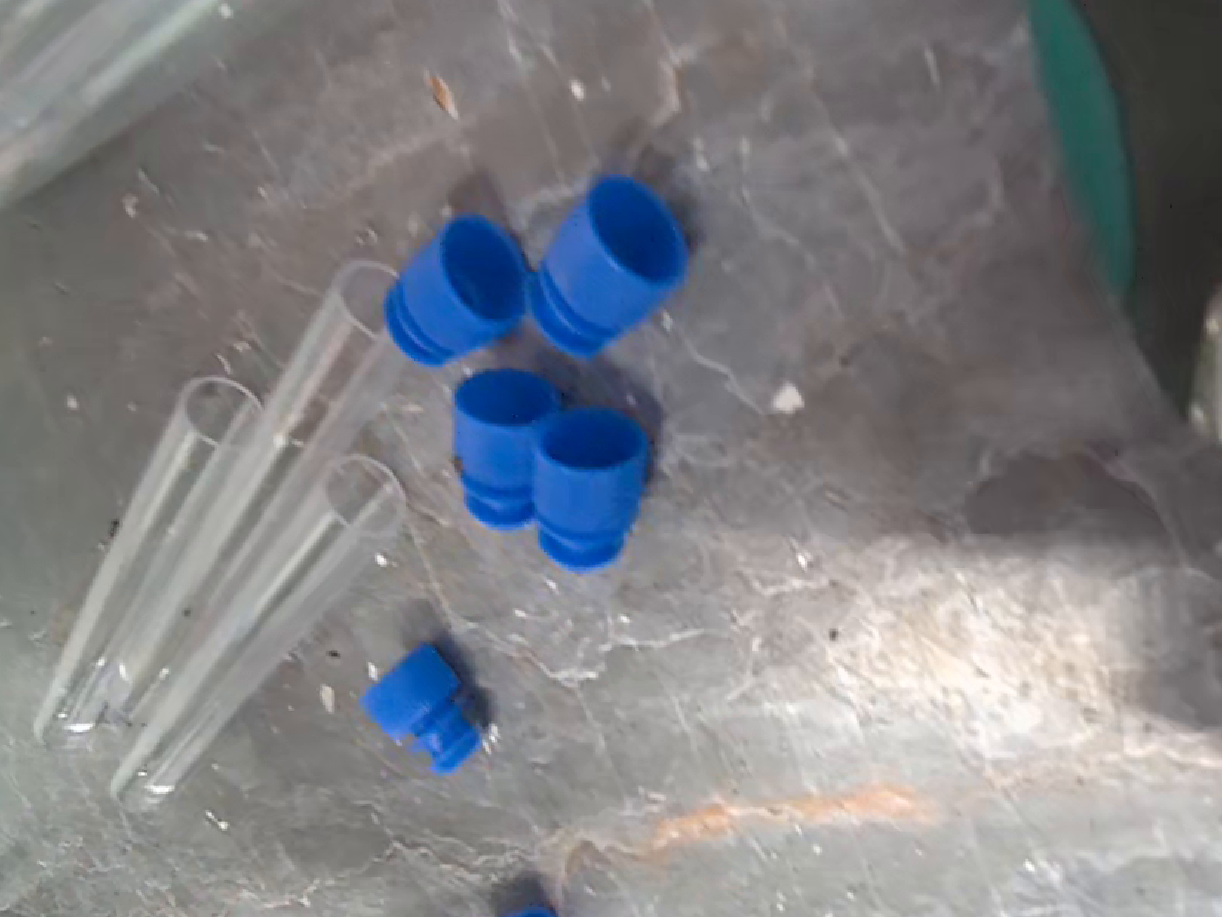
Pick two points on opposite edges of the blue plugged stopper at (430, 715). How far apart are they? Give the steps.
Physical size ≈ 2.0 cm
Endpoints: (392, 670), (468, 759)
Size in the image = √((468 - 392)² + (759 - 670)²) = 117 px
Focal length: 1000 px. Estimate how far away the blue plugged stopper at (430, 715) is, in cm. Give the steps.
Distance from the camera = focal length × physical size / size in the image = 1000 × 2.0 / 117 = 17.1 cm
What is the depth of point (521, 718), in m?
0.183
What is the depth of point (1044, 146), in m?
0.106
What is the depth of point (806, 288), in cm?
12.5
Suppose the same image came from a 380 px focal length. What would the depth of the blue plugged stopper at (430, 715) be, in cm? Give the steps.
Distance from the camera = focal length × physical size / size in the image = 380 × 2.0 / 117 = 6.5 cm
